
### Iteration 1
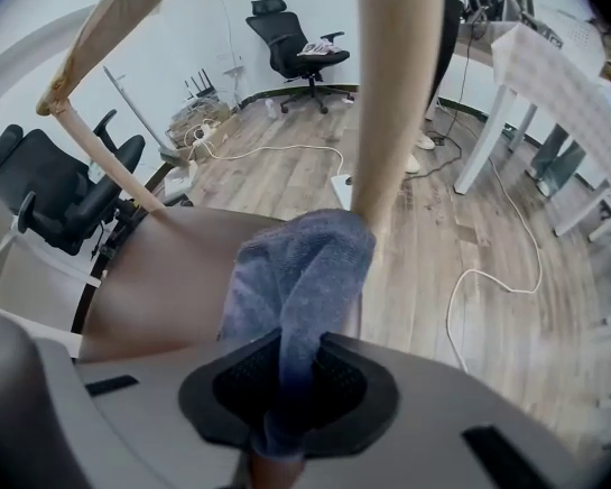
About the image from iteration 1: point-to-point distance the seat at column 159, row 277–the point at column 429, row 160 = 119.0 cm

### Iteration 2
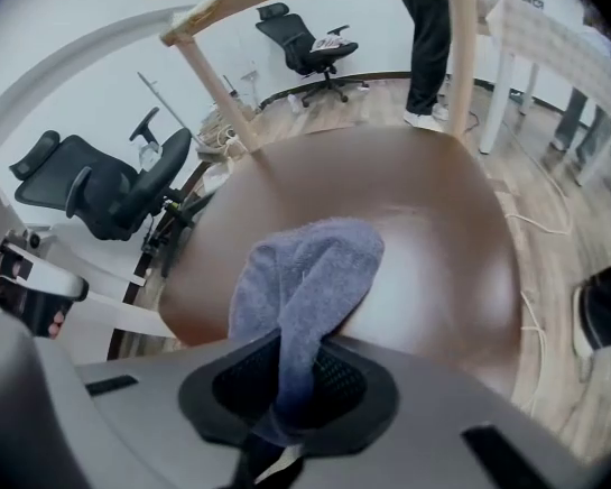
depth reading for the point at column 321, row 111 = 124.0 cm
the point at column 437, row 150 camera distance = 16.3 cm
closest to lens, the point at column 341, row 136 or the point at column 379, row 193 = The point at column 379, row 193
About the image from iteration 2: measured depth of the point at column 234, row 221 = 20.4 cm
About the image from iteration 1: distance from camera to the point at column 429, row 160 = 79.0 cm
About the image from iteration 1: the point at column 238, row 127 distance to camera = 132.3 cm
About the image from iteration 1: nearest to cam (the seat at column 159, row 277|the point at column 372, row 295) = The seat at column 159, row 277
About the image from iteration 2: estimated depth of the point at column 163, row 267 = 75.5 cm
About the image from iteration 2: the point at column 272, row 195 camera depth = 20.4 cm
